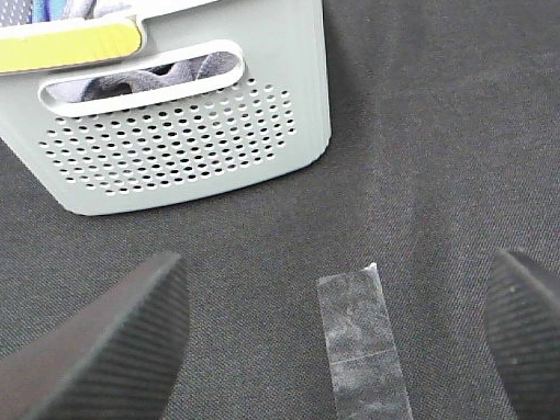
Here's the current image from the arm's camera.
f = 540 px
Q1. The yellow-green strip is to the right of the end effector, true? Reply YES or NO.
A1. NO

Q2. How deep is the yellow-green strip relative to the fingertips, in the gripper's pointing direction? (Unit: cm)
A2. 19.3 centimeters.

